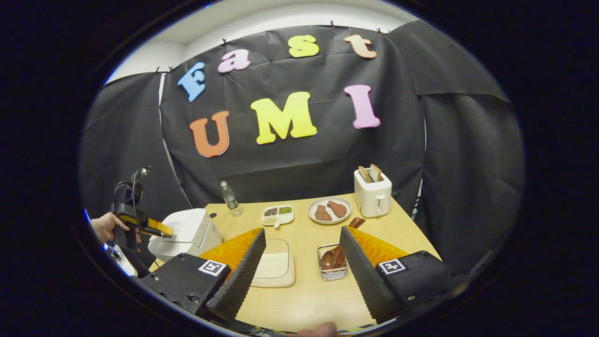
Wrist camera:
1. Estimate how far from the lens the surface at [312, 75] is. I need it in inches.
About 29.3 inches.
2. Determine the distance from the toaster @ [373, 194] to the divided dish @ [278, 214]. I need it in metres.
About 0.451 metres.
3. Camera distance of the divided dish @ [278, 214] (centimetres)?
About 70.5 centimetres.
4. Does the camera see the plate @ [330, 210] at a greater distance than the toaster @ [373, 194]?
Yep.
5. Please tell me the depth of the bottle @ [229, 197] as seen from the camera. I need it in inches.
About 27.4 inches.
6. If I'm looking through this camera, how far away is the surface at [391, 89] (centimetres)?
About 70.5 centimetres.
